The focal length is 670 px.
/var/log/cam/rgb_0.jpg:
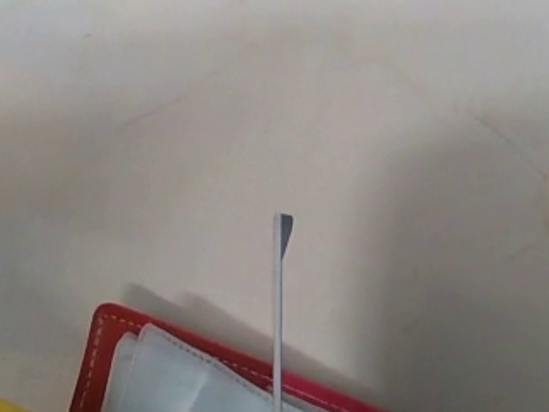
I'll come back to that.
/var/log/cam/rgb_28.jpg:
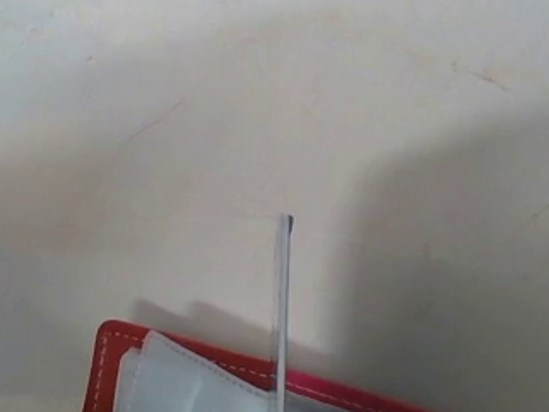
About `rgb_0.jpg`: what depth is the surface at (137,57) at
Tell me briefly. Close to 0.214 m.
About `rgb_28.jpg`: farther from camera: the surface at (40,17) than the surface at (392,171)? yes
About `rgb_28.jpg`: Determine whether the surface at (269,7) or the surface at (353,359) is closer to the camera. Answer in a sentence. The surface at (353,359) is nearer the lens.
